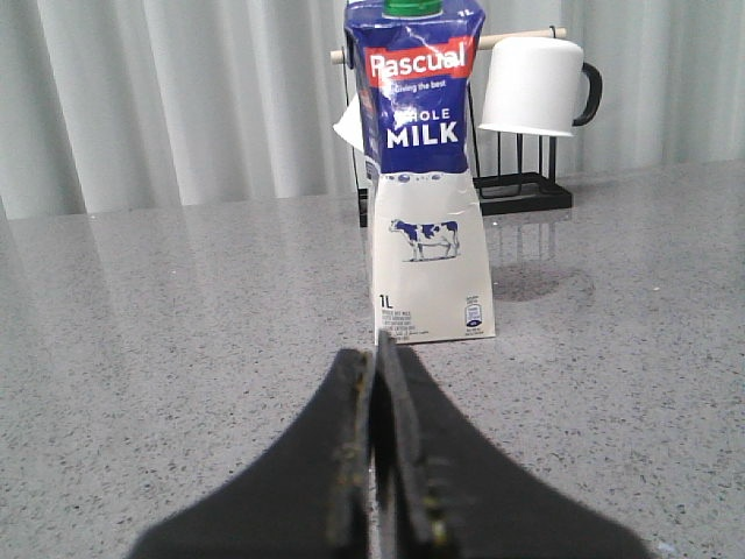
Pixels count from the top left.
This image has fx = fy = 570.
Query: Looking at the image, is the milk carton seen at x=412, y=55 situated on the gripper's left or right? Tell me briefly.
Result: The milk carton is positioned to the gripper's right.
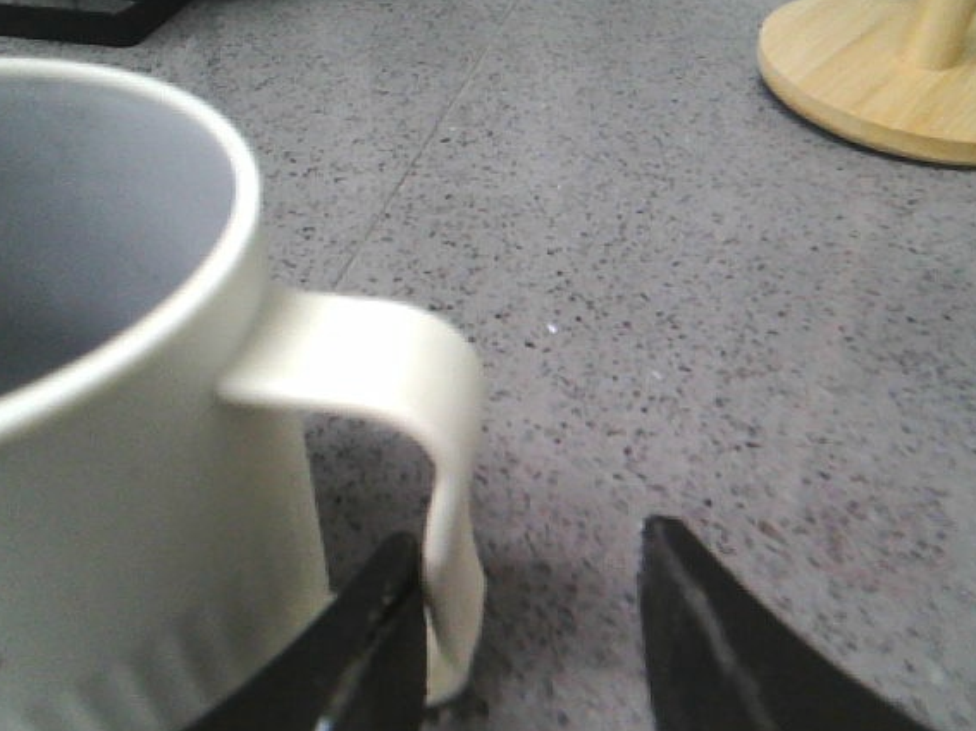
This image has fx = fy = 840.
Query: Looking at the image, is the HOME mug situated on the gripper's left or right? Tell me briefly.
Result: The HOME mug is positioned to the gripper's left.
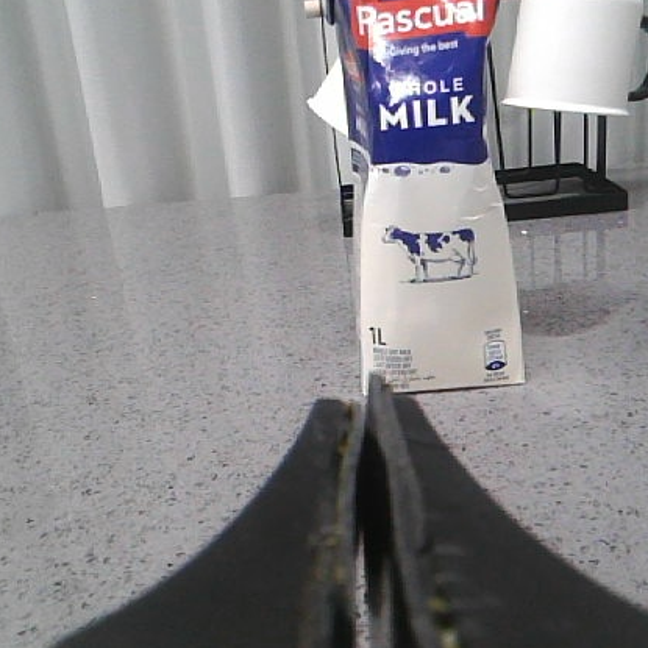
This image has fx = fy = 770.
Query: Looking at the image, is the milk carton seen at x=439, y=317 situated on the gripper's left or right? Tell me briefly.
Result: The milk carton is positioned to the gripper's right.
